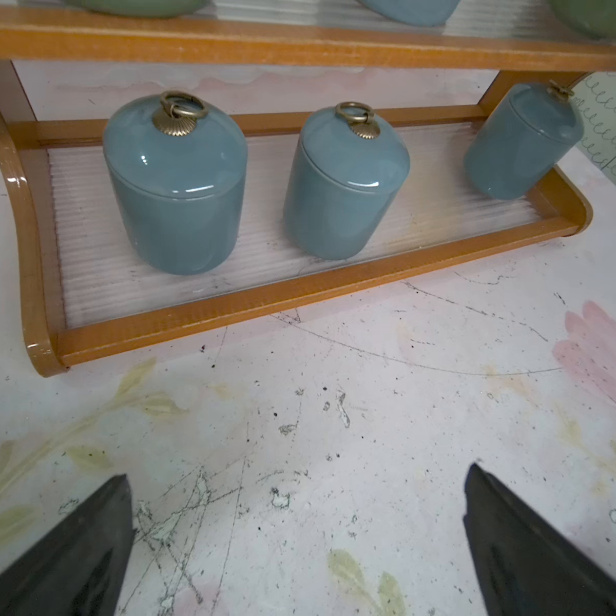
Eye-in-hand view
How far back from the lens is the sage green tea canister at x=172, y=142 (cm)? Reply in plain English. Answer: The distance between the lens and the sage green tea canister at x=172, y=142 is 17.4 centimetres.
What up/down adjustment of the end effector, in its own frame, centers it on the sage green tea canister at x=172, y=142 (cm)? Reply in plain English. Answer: In the tool frame, the vertical correction needed to align with the sage green tea canister at x=172, y=142 is 7.5 centimetres up.
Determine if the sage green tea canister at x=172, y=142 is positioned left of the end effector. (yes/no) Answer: Yes
